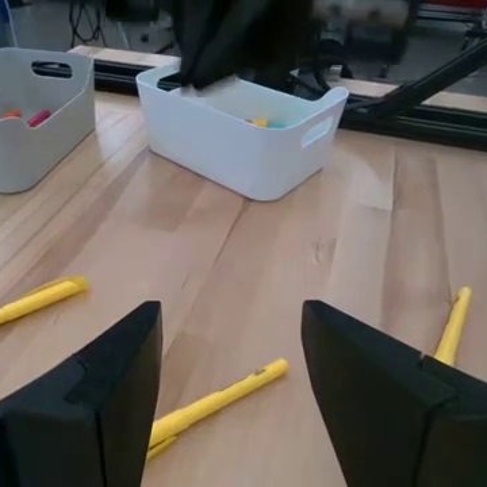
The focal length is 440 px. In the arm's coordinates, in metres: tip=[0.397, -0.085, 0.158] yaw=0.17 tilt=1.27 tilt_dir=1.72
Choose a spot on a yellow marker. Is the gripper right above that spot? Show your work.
Yellow marker: pixel (219, 398)
Where the gripper would land: below the picture
Offset right in the picture ≈ 0.011 m
Offset up in the picture ≈ 0.078 m
Picture right, in the arm's axes = (cos(yaw), sin(yaw)) = (cos(0.17), sin(0.17)) = (0.986, 0.169)
Picture up, in the arm's axes = (-sin(yaw), cos(yaw)) = (-0.169, 0.986)
Move = offset right * picture right + offset up * picture up = 0.011 * (0.986, 0.169) + 0.078 * (-0.169, 0.986) = (-0.002, 0.079) m
Target = tip + move = (0.397, -0.085) + (-0.002, 0.079) = (0.395, -0.006) m
Distance to move = sqrt((-0.002)^2 + 0.079^2) = 0.079 m
Lined up (within 0.02 m)? 0.079 >= 0.02, so no
